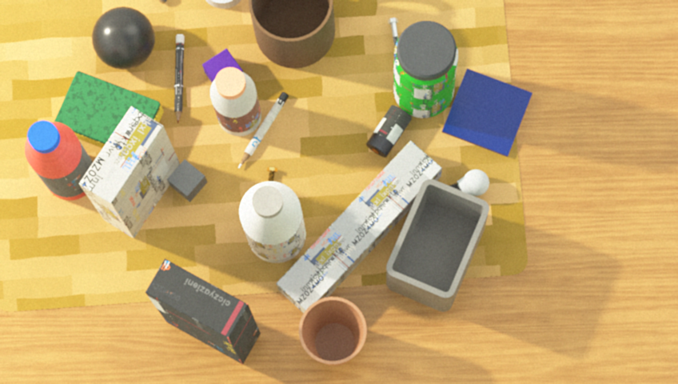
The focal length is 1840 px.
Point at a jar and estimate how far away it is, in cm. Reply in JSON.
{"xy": [424, 69], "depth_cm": 181.4}
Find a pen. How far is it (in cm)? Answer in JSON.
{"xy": [264, 127], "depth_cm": 194.8}
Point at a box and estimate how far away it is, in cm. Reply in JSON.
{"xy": [204, 311], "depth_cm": 173.2}
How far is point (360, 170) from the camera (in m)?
1.943
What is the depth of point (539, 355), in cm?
189.4
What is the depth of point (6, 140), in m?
1.961
